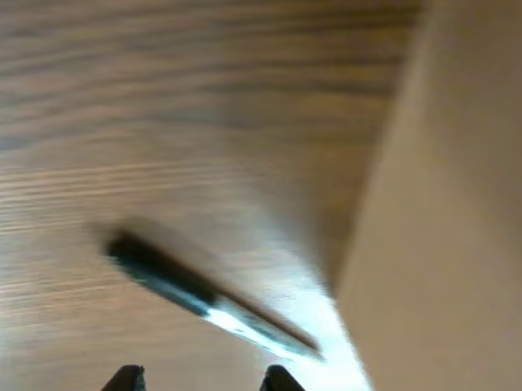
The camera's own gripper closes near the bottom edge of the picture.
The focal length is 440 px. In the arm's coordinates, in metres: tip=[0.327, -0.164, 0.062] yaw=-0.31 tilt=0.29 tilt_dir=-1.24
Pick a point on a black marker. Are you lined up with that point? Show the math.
Black marker: pixel (146, 264)
Going straight down, the gripper lands at: (173, 201)
Error right in the image ≈ -0.012 m
Error up in the image ≈ -0.025 m
Image right, in the arm's axes = (cos(yaw), sin(yaw)) = (cos(-0.31), sin(-0.31)) = (0.952, -0.305)
Image up, in the arm's axes = (-sin(yaw), cos(yaw)) = (0.305, 0.952)
Move = error right * image right + error up * image up = -0.012 * (0.952, -0.305) + (-0.025) * (0.305, 0.952) = (-0.019, -0.020) m
Goal = tip + move = (0.327, -0.164) + (-0.019, -0.020) = (0.308, -0.184) m
Distance to move = sqrt((-0.019)^2 + (-0.020)^2) = 0.028 m
Lined up (within 0.02 m)? 0.028 >= 0.02, so no
